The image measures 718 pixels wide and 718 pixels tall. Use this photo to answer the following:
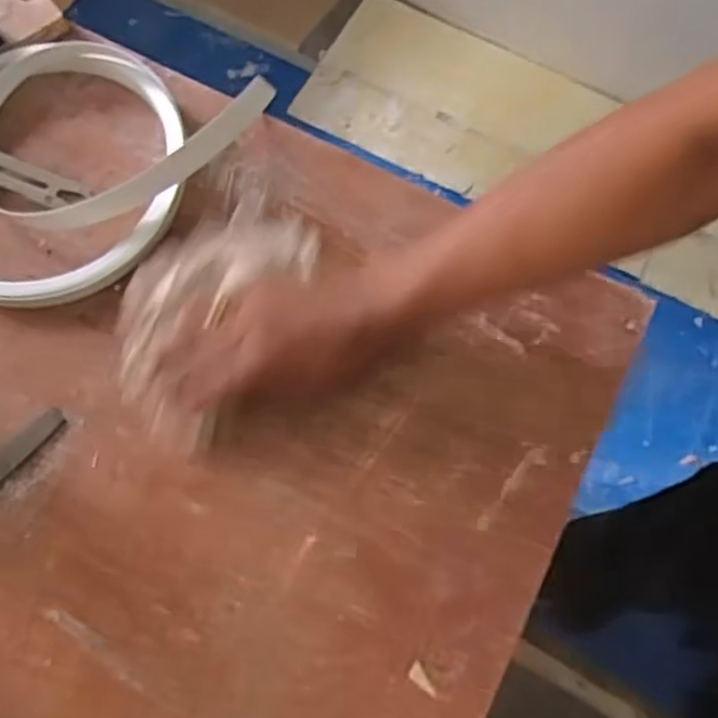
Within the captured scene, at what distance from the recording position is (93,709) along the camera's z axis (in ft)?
1.64

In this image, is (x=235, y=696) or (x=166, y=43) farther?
(x=166, y=43)

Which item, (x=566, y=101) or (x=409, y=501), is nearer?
(x=409, y=501)

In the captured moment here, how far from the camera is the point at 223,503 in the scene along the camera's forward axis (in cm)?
53.6

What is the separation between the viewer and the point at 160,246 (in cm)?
57.8

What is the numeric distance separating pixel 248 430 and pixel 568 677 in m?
0.91

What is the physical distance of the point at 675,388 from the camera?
1362 mm

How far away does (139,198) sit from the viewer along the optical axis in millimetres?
571

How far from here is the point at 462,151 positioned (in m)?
1.50

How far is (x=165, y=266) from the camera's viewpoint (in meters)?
0.57

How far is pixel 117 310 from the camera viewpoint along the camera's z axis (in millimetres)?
574

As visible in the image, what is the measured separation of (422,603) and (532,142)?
118.2cm

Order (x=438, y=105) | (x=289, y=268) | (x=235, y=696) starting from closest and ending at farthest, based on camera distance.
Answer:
(x=235, y=696) < (x=289, y=268) < (x=438, y=105)

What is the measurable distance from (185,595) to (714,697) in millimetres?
957

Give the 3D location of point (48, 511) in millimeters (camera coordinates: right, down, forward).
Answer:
(-214, 104, 533)

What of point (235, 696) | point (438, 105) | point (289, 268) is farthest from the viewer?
point (438, 105)

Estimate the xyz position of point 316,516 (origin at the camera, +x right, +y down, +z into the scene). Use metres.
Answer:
(-0.029, 0.106, 0.537)

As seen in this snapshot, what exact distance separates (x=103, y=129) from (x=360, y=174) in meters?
0.22

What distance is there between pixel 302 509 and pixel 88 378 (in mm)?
183

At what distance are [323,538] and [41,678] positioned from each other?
0.20 m

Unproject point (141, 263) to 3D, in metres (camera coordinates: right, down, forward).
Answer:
(-0.166, -0.072, 0.576)

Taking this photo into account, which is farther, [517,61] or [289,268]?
[517,61]

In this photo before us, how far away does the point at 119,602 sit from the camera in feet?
1.70
